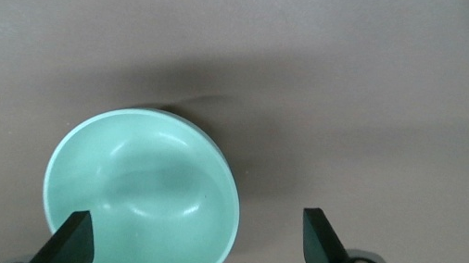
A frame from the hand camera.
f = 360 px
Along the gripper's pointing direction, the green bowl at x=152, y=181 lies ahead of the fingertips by 11.7 centimetres.
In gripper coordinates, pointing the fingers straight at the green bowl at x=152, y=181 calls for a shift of 4.3 centimetres to the left and 2.9 centimetres down.
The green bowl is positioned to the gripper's left.
